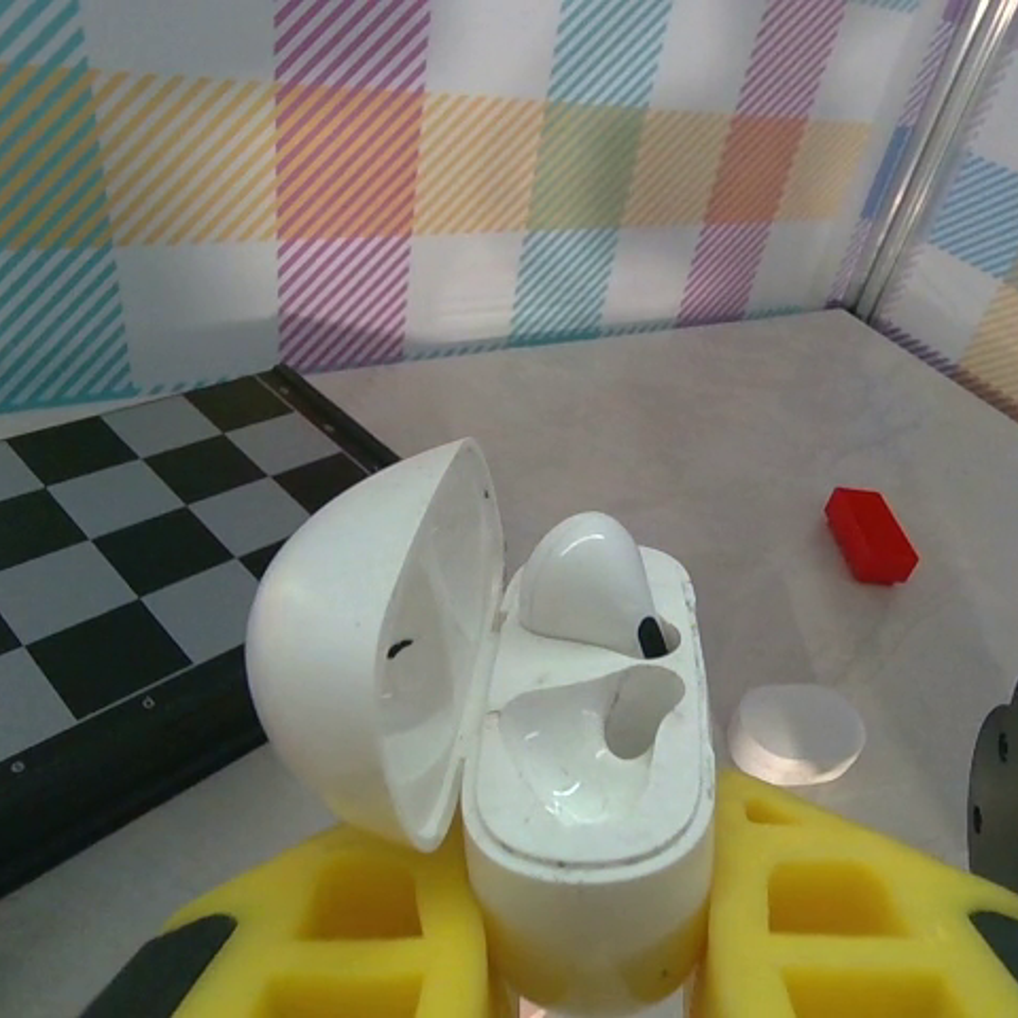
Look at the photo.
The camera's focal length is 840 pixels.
Sweeping the lid seen at <376, 605> away from the small red plastic brick seen at <874, 546> means moving it which way in the image, left or right?
Answer:
left
If an object at the centre and the small red plastic brick seen at <874, 546> were listed from left to right, would the small red plastic brick seen at <874, 546> be listed before or after the centre object?
Answer:
after
